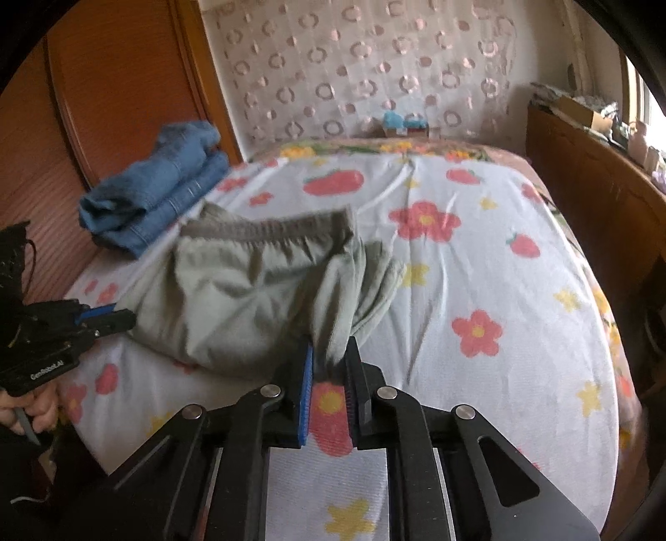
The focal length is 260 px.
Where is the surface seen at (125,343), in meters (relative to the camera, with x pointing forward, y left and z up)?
(0.173, 0.182, -0.062)

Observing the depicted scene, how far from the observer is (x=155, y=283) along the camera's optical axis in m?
0.18

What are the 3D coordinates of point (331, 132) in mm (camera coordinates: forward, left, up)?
(1826, -39, 1148)

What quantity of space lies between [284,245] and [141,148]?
1014 millimetres

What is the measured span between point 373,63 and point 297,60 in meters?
0.56

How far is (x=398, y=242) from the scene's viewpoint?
20.7 centimetres

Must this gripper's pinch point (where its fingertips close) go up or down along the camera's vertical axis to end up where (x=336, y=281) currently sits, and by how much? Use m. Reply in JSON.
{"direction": "up", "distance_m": 0.033}

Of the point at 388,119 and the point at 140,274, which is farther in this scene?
the point at 388,119

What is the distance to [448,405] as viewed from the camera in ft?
0.36

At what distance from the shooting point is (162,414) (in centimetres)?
12.7

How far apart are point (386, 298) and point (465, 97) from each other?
6.427 ft

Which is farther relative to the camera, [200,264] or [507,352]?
[200,264]

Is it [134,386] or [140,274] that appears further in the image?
[140,274]

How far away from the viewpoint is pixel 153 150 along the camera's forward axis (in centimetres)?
37.6

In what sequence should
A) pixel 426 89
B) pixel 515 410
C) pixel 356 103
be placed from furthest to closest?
pixel 356 103 > pixel 426 89 > pixel 515 410

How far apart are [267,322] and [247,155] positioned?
240.3 cm

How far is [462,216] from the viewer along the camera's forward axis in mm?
218

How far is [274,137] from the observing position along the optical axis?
195.5 centimetres

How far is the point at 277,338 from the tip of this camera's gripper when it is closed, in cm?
3.1

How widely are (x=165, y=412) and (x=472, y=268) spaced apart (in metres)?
0.24

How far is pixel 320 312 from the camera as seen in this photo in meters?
0.13

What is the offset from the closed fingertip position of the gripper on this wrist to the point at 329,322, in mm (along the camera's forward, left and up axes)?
(-7, -1, 14)

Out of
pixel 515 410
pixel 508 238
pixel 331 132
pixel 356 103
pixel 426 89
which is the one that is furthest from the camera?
pixel 331 132

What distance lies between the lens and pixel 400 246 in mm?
202

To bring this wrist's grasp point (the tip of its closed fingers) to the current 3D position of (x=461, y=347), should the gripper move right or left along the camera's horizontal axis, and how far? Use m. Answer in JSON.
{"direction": "right", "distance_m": 0.078}

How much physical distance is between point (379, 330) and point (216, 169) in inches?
15.13

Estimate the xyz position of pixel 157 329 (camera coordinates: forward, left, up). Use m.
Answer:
(0.159, 0.126, -0.041)
